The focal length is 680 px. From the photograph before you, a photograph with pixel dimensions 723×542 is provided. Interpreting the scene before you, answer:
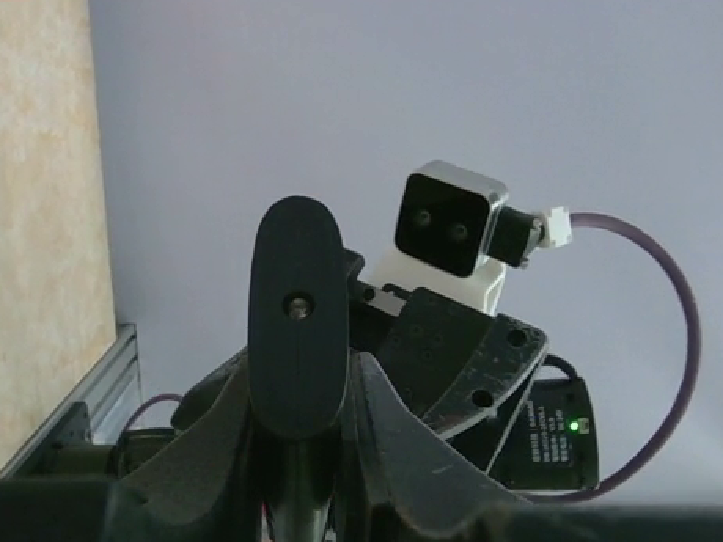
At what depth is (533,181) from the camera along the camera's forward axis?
0.860 m

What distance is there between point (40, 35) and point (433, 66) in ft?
1.432

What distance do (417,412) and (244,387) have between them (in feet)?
0.446

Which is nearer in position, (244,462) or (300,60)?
(244,462)

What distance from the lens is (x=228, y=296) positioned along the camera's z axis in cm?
87.9

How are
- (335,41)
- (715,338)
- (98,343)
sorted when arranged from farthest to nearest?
1. (715,338)
2. (335,41)
3. (98,343)

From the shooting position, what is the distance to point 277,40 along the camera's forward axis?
0.800m

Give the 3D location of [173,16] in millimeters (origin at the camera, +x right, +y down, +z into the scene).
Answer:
(-222, -300, 787)

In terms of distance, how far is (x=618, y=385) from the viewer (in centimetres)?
93.8

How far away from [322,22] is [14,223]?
430 mm

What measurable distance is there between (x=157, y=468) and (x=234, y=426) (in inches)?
0.78

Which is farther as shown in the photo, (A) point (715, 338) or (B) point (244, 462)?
(A) point (715, 338)

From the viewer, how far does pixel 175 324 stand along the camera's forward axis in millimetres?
886

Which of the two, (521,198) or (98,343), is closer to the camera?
(98,343)

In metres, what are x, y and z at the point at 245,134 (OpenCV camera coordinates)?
(-0.143, -0.167, 0.826)

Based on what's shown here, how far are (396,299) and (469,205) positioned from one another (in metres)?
0.052

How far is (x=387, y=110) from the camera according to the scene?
0.828 metres

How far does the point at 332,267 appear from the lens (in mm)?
103

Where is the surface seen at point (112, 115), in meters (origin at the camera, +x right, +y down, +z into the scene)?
(-0.305, -0.190, 0.808)

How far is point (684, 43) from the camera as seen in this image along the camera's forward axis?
0.826 m

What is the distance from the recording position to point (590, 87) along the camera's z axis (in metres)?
0.833

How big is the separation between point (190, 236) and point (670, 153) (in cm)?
60.3

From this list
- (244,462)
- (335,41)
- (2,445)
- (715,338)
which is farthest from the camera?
(715,338)
